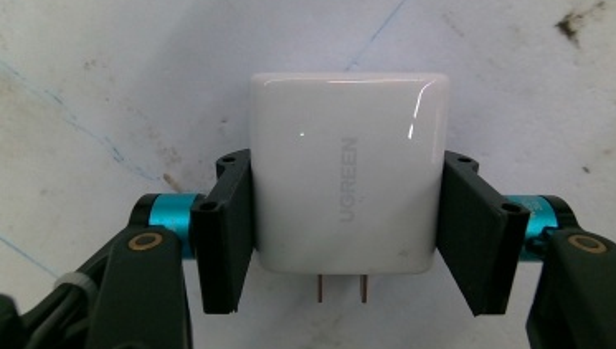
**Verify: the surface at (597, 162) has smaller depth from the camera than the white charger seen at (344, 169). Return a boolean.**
False

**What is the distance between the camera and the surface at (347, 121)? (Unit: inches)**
3.0in.

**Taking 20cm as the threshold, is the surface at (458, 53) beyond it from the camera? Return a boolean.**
False

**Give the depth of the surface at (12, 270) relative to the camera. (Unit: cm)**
12.7cm.

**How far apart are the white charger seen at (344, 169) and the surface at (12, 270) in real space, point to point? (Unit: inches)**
5.0in.

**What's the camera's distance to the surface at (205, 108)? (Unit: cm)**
11.0cm.

